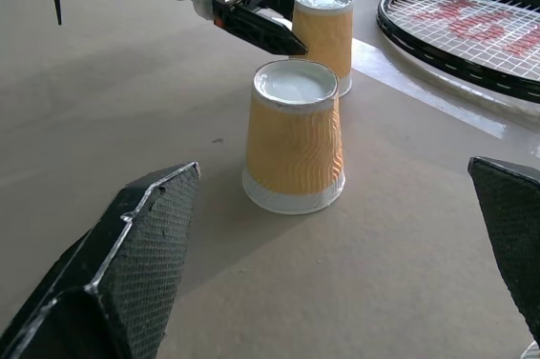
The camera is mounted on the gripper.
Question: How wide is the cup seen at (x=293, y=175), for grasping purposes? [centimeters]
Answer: About 5.9 centimeters.

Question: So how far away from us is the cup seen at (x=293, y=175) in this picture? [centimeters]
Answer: It's about 24.0 centimeters away.

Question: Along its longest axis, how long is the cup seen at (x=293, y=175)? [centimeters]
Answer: I'd guess 10.4 centimeters.

